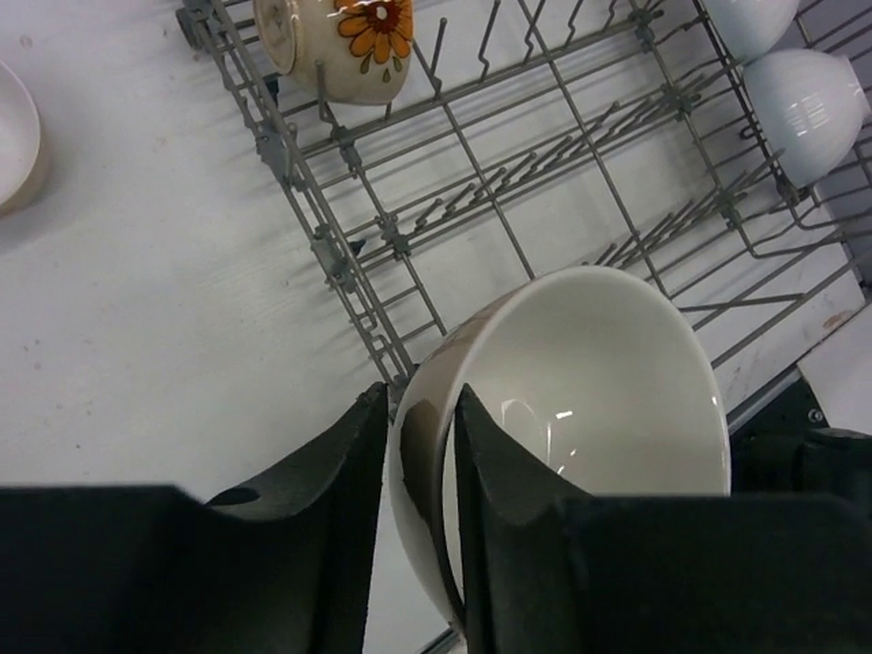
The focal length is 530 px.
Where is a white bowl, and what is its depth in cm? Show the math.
Pixel: (807, 96)
Edges: (783, 50), (839, 162)
Size in pixels = √((839 - 783)² + (162 - 50)²) = 125 px
Physical size ≈ 10.4 cm
Distance from the camera = focal length · physical size / size in pixels = 530 · 10.4 / 125 = 44.1 cm
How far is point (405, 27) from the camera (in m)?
0.312
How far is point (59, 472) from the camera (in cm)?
35.8
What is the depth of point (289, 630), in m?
0.069
